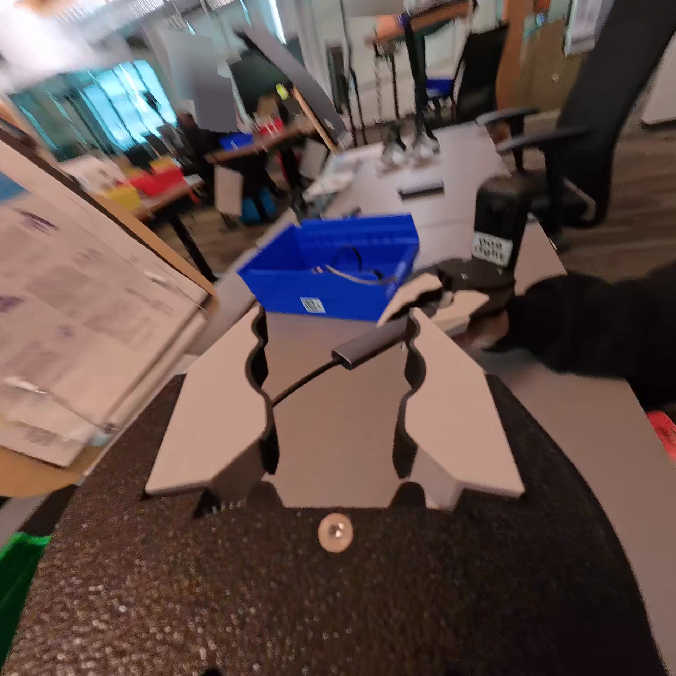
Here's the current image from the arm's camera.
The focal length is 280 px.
**Distance between pixel 606,167 and pixel 48,175 please
Use inches.**
55.8

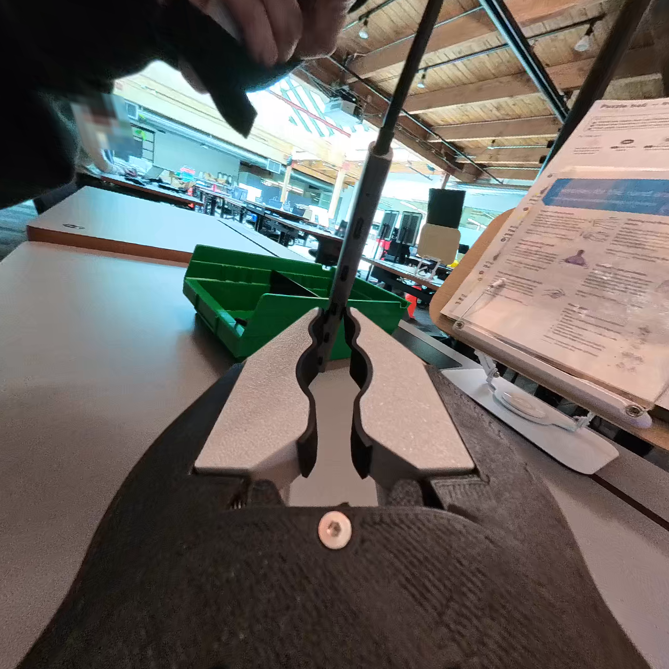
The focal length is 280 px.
**Distance between pixel 324,355 and pixel 76,442 please
Use inches.**
7.5

